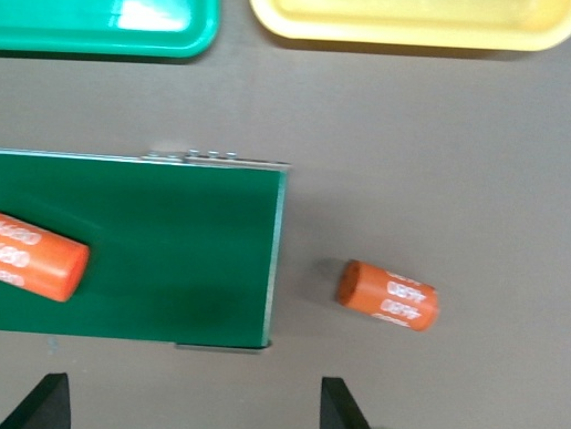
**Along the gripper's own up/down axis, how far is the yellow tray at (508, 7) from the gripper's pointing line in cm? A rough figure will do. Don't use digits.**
up twenty-two centimetres

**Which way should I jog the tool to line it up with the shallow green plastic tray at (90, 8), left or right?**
left

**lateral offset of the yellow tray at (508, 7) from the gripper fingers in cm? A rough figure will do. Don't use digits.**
right twenty-five centimetres

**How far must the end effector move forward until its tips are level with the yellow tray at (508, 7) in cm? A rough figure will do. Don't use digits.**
twenty-two centimetres

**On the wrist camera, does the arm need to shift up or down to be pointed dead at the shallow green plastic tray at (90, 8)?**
up

